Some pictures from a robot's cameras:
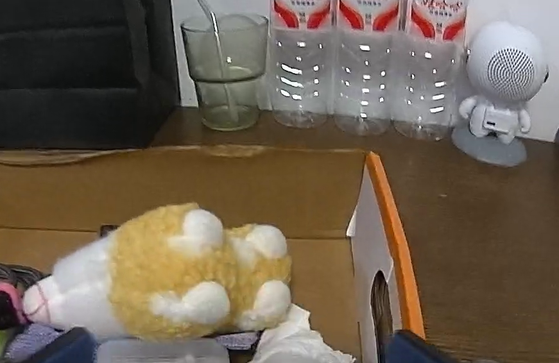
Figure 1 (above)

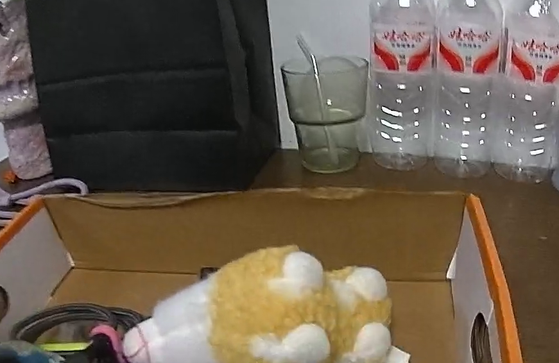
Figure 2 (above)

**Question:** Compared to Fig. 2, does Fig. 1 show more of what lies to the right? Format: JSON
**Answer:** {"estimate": "yes"}

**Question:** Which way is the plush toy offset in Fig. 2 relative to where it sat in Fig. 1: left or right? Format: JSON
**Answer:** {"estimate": "right"}

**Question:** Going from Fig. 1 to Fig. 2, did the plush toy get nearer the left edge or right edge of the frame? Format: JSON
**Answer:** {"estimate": "right edge"}

